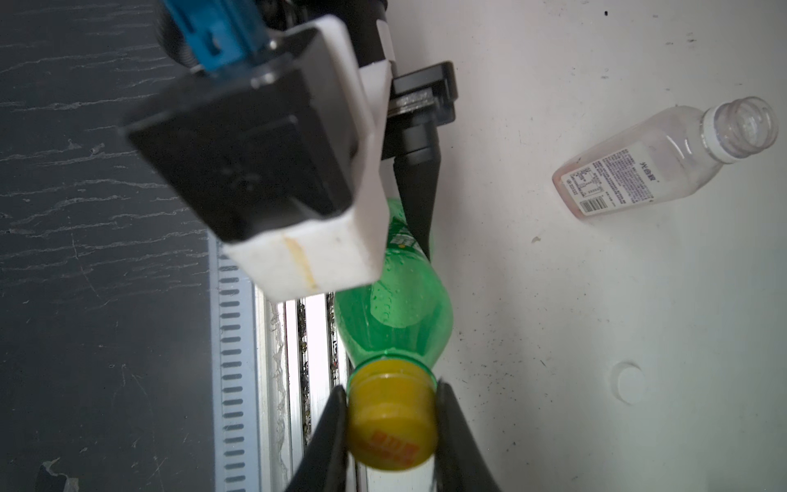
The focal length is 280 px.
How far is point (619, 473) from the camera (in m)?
0.314
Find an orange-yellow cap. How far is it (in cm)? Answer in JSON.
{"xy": [392, 429], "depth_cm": 7.9}
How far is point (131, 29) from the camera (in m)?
0.280
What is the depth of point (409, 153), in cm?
11.7
